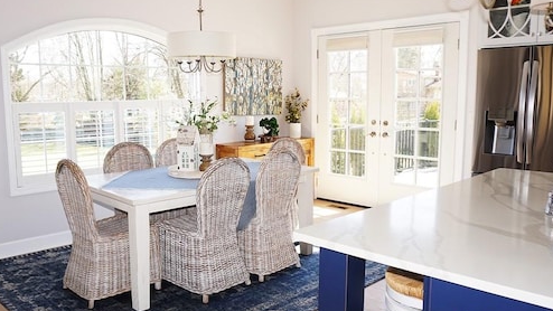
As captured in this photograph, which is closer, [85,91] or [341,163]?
[85,91]

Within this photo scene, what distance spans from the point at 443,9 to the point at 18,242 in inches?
180

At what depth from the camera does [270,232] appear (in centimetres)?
357

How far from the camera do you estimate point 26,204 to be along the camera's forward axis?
166 inches

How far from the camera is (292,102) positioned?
6369 mm

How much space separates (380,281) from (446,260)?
7.42ft

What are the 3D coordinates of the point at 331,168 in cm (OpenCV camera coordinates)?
(70, 16, 629)

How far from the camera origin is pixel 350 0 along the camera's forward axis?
19.0ft

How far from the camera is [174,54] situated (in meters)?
3.44

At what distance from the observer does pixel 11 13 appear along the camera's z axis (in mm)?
3964

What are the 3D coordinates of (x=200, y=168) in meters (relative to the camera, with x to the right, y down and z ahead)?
(-0.57, 0.10, 3.72)

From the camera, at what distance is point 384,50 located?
554cm

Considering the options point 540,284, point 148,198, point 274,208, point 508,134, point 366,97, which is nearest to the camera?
point 540,284

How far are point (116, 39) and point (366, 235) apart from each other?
149 inches

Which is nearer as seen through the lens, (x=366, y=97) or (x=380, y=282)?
(x=380, y=282)

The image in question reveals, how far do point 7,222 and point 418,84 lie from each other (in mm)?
4215

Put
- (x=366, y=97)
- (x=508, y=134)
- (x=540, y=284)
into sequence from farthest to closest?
(x=366, y=97), (x=508, y=134), (x=540, y=284)

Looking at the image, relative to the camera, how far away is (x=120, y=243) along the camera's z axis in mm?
3146

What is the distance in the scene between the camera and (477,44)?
4790mm

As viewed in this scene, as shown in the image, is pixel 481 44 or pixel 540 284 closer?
pixel 540 284

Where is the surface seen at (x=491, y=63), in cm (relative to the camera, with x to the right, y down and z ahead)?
(186, -80, 438)

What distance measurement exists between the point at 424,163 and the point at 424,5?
5.49 feet

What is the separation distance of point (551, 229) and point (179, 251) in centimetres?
220
